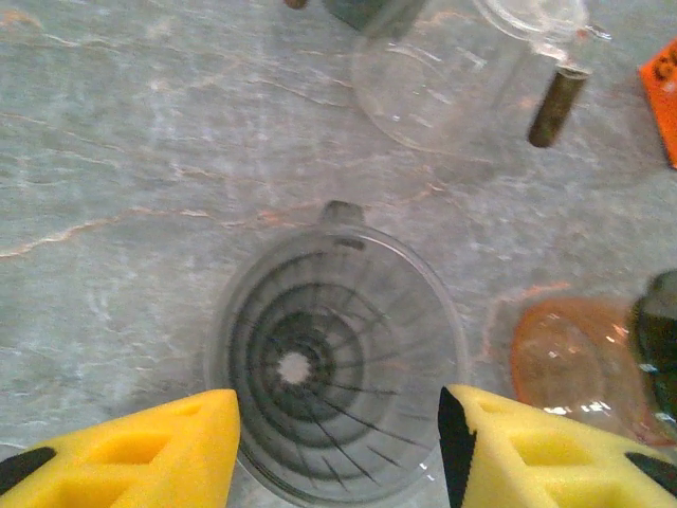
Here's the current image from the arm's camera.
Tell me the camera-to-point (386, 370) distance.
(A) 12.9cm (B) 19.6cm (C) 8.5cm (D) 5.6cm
B
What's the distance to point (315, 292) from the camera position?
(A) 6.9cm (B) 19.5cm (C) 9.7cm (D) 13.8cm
B
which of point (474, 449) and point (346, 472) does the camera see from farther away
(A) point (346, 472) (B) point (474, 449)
A
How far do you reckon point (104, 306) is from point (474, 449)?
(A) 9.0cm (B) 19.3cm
B
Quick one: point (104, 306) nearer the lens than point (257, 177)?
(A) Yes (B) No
A
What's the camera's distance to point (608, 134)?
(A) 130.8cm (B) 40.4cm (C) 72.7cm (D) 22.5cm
B
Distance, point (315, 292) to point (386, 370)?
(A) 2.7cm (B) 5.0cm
B
